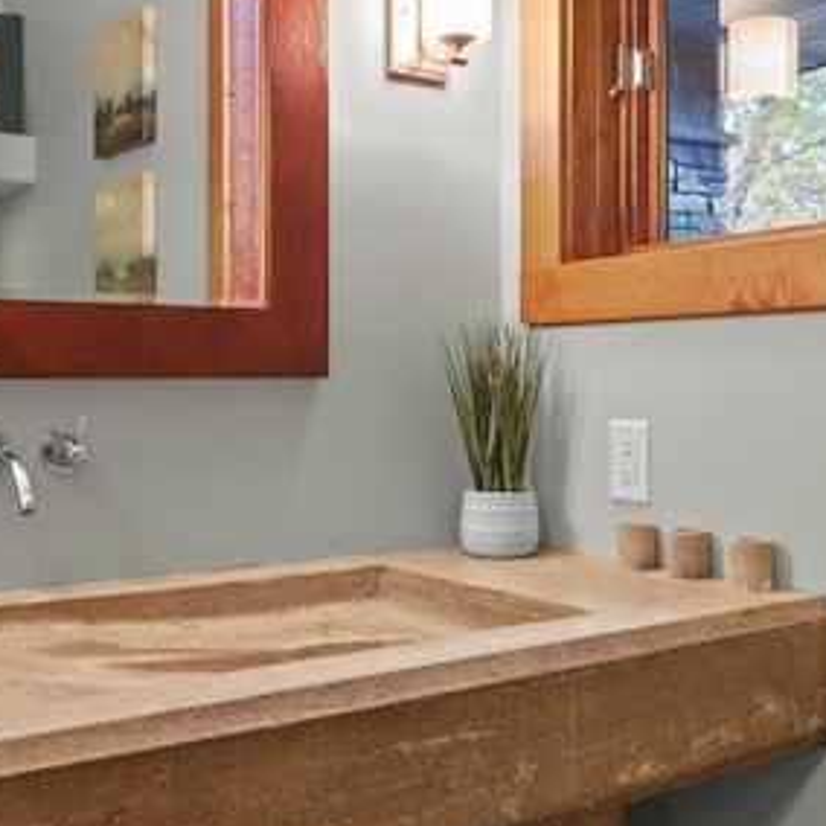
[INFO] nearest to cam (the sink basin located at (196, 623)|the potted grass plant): sink basin
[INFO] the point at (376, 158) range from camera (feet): 7.6
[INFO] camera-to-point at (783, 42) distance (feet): 7.1
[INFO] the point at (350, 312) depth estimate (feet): 7.5
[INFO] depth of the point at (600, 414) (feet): 7.5
